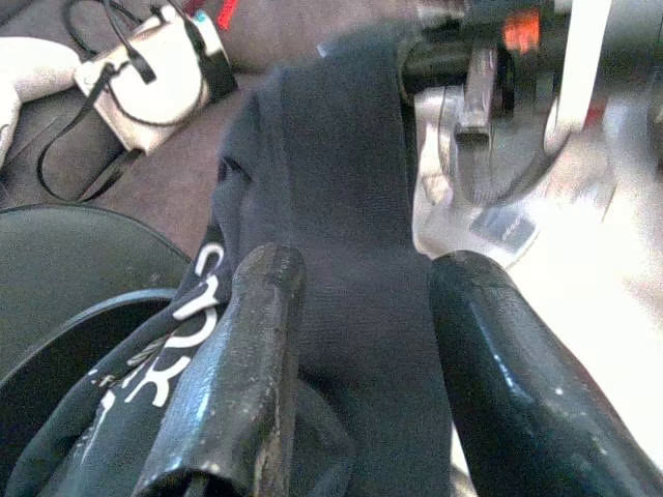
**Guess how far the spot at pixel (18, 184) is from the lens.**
about 31.4 inches

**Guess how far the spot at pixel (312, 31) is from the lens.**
about 32.6 inches

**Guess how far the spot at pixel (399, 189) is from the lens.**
about 7.0 inches

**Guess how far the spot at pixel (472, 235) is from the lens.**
about 39.0 inches

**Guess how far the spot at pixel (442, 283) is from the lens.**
about 3.6 inches

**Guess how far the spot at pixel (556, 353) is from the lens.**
about 2.4 inches

